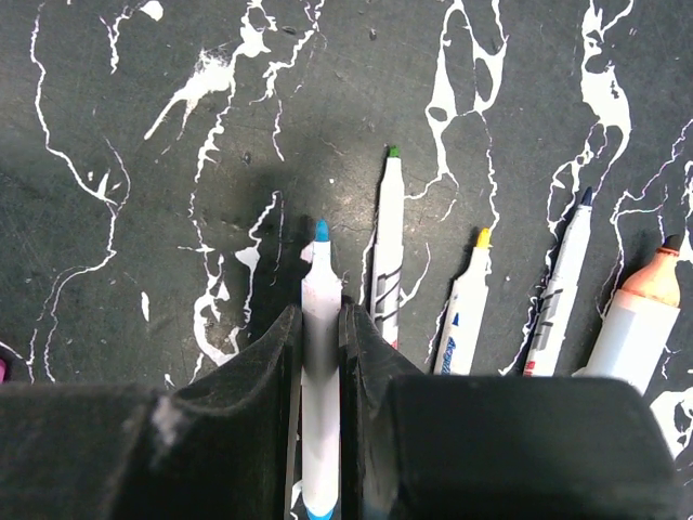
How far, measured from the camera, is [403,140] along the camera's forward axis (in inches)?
5.80

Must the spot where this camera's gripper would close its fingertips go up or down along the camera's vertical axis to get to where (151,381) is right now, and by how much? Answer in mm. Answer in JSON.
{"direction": "down", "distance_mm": 25}

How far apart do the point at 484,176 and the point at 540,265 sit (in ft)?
0.136

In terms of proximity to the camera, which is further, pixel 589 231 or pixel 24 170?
pixel 589 231

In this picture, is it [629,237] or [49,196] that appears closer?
[49,196]

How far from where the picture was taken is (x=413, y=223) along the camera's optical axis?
0.153 m

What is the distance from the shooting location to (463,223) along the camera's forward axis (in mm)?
155

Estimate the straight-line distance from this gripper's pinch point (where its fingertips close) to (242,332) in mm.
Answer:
31

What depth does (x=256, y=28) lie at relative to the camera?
13.5 centimetres

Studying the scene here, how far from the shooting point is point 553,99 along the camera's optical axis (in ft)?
0.497

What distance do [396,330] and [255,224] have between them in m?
0.062

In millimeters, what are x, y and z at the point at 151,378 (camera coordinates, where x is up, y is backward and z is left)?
(-41, -151, 70)

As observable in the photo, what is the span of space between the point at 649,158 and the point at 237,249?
0.515 ft

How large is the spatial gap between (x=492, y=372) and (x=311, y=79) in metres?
0.127

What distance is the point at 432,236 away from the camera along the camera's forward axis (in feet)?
0.507

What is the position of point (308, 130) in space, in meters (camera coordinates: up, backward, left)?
(0.045, -0.143, 0.013)

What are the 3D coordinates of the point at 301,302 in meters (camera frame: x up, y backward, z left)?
(-0.014, -0.153, 0.016)

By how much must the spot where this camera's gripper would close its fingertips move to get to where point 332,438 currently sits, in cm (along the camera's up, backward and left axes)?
(-4.6, -0.4, -0.3)

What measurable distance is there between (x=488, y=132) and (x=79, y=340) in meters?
0.160

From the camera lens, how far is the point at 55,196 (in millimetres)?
136

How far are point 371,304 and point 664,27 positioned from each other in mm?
145

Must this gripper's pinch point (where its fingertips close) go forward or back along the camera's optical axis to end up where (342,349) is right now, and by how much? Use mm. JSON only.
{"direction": "back", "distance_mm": 46}

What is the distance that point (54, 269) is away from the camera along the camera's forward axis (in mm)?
140

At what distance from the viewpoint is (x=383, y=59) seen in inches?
5.59

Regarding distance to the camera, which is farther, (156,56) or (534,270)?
(534,270)
